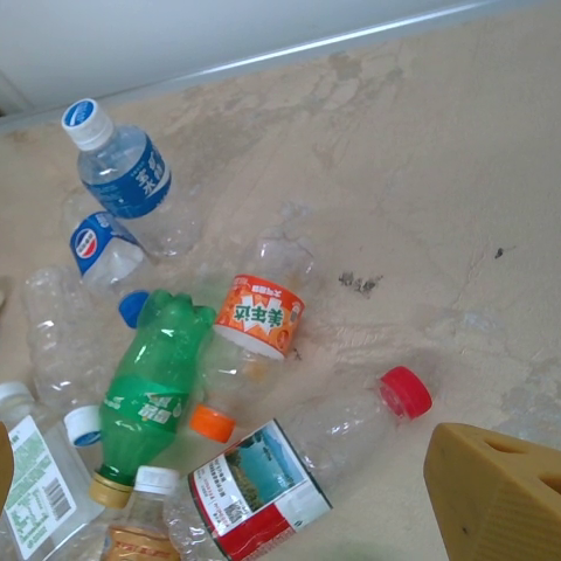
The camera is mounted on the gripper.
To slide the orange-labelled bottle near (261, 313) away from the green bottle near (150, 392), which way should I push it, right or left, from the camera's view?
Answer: Right
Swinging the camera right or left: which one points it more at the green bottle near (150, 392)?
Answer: Left
